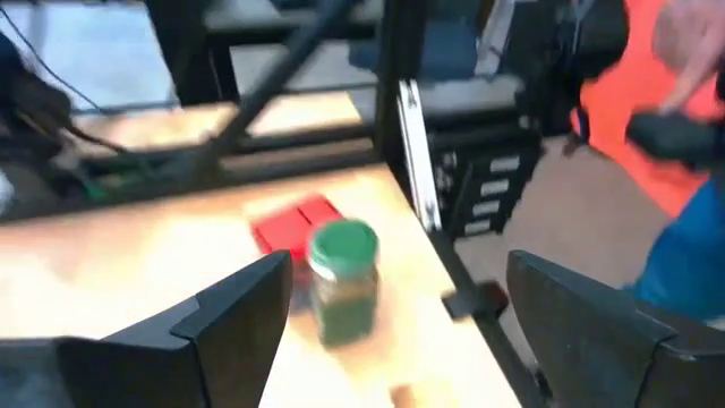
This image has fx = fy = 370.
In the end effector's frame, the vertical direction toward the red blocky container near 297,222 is down.
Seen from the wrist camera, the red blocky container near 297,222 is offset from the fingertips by 6.2 cm to the left.
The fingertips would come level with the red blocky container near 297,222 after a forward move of 15.8 cm.
